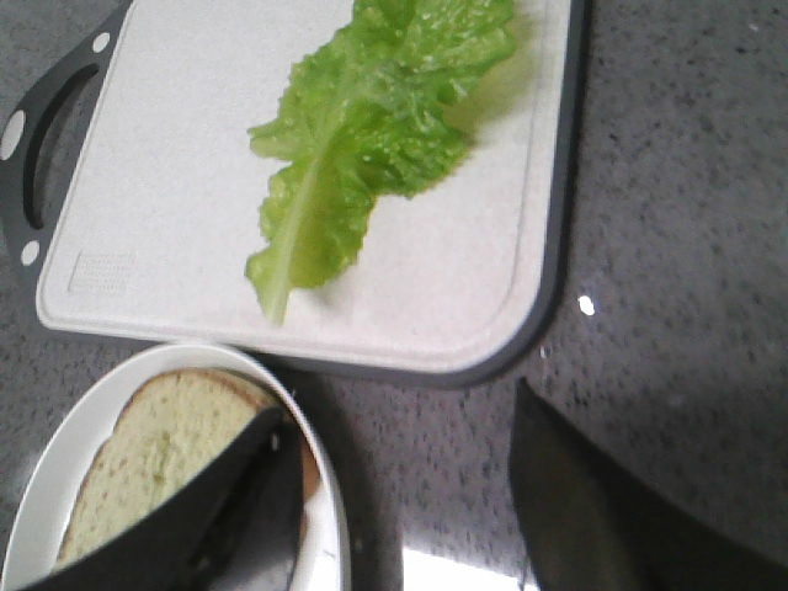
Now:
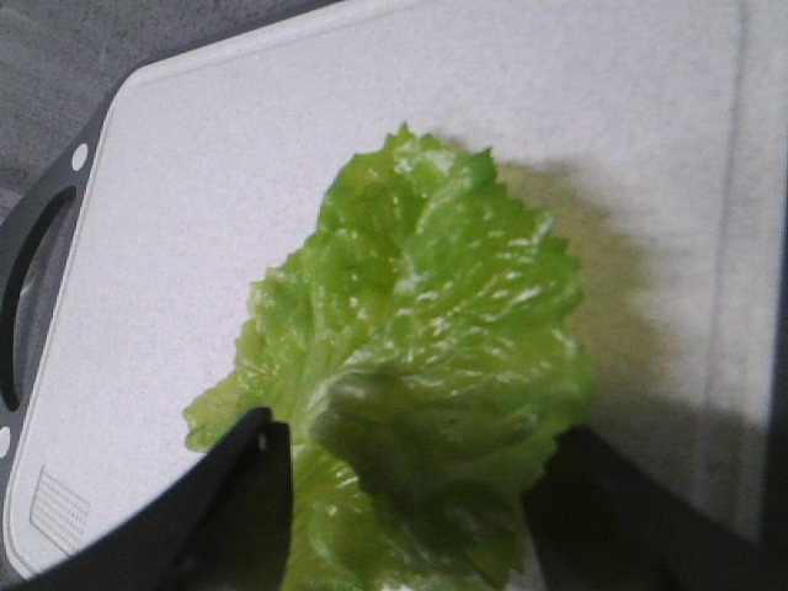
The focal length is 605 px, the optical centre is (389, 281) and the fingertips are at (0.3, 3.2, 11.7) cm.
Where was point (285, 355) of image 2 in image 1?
[318, 96]
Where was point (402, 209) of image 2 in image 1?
[404, 4]
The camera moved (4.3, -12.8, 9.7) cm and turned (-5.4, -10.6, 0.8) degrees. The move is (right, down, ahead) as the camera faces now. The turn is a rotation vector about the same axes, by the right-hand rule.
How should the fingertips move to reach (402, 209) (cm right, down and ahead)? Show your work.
Match in image 1: (404, 4)
Lens distortion: small
Without the rotation = (404, 4) rotated by (5.4, 10.6, -0.8) degrees = (517, -77)
Shift in y = -77 - 209 = -286 px
Pixels from centre = -77 - 281 = -358 px
Depth = (focal length * move down - pixels from centre * move ahead) / shift = (605 * (-12.8) - (-358) * 9.7) / (-286) = (-7744 - (-3472.6)) / (-286) = -4271.4 / (-286) = 14.9 cm
Right of the camera = (x - centre x) * depth / focal length = (402 - 389) * 14.9 / 605 = 0.3 cm
Down from the camera = (y - centre y) * depth / focal length = (209 - 281) * 14.9 / 605 = -1.8 cm
Offset = (right, down, depth) - fingertips = (0.3, -1.8, 14.9) - (0.3, 3.2, 11.7) = (0.0, -5.0, 3.2) cm
Between the fingers? no
